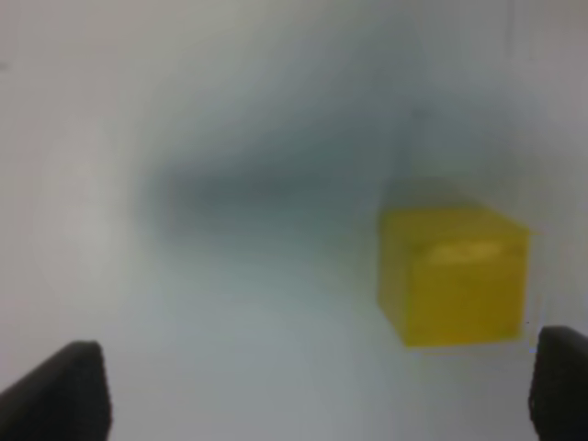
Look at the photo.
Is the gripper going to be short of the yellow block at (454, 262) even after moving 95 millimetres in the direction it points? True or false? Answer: False.
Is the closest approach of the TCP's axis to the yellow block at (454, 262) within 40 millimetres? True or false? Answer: False.
